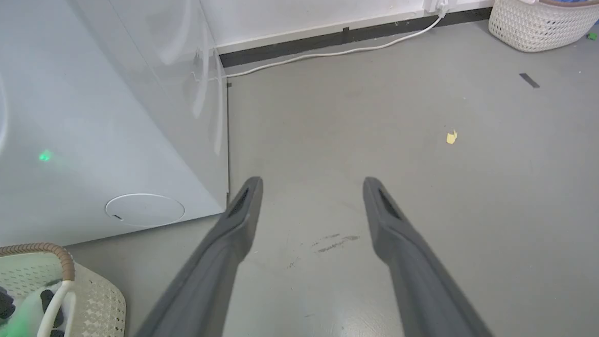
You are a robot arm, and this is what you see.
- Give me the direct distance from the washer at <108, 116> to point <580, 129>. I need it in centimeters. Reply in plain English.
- Around 86.9 cm.
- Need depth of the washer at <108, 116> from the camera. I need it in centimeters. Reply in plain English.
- It's roughly 25.6 cm from the lens.
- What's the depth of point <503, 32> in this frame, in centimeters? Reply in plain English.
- Approximately 70.7 cm.
